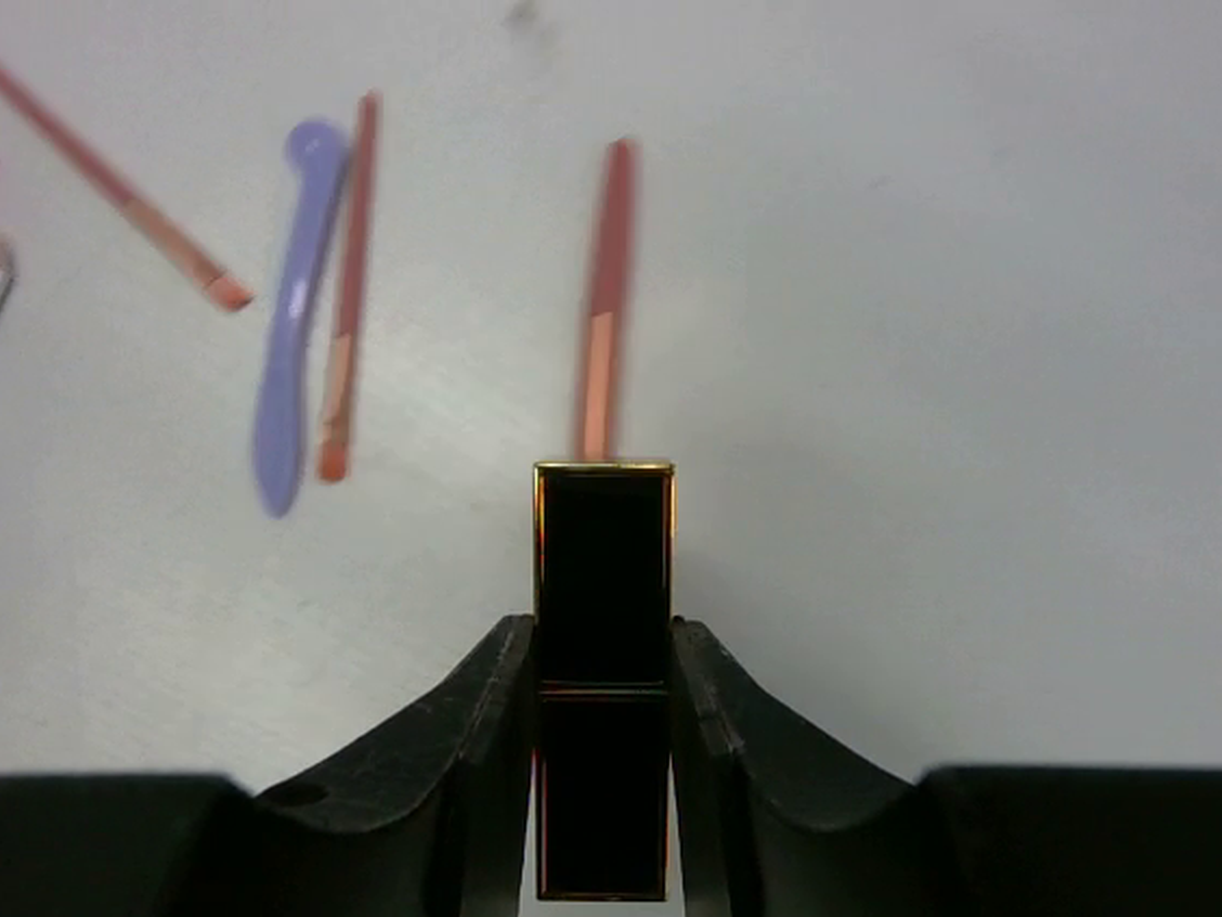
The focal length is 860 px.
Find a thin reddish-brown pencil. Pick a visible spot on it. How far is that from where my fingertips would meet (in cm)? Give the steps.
Where the fingertips would meet: pixel (601, 636), depth ≈ 14.9 cm
Thin reddish-brown pencil: pixel (336, 417), depth ≈ 22.3 cm
Forward = object depth − fingertip depth = 22.3 − 14.9 = 7.4 cm
Right of the fingertips ≈ -6.9 cm
Down from the fingertips ≈ -4.7 cm
Distance = √(forward² + right² + down²) = √(7.4² + (-6.9)² + (-4.7)²) = 11.2 cm
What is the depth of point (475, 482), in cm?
22.6
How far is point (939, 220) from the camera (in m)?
0.236
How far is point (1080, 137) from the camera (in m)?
0.239
